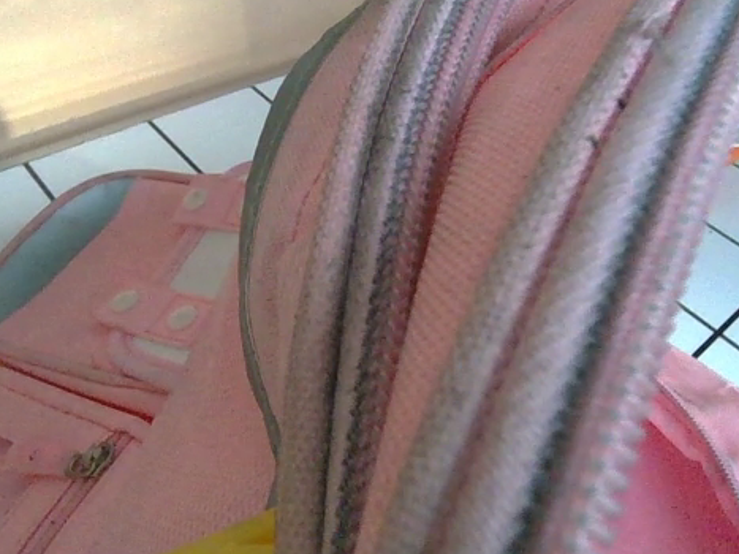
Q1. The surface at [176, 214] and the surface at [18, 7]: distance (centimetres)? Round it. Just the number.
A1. 19

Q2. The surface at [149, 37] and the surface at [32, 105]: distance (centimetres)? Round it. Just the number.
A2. 10

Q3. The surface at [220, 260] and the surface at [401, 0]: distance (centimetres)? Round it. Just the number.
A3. 29

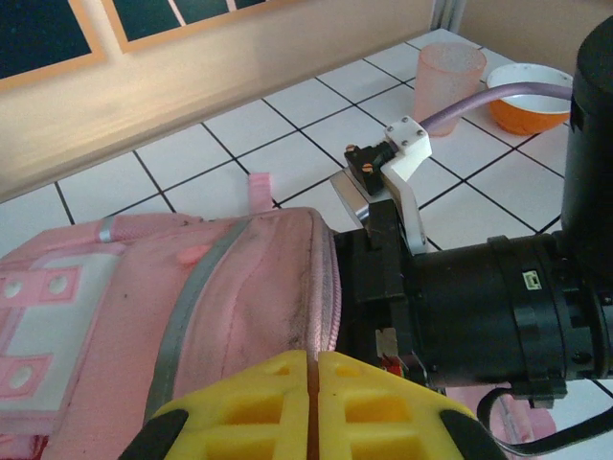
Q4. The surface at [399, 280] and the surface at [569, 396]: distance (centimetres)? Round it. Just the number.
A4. 27

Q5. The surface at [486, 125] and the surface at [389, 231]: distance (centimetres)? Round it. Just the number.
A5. 46

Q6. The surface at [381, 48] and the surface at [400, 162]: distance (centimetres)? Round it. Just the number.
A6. 59

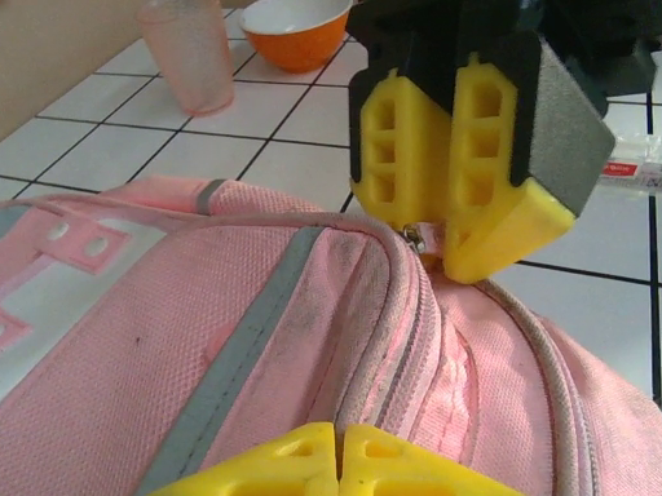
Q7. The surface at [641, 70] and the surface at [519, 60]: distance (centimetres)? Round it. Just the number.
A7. 6

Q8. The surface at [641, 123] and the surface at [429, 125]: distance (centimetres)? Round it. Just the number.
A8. 32

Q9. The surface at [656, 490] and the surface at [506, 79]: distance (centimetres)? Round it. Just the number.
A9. 11

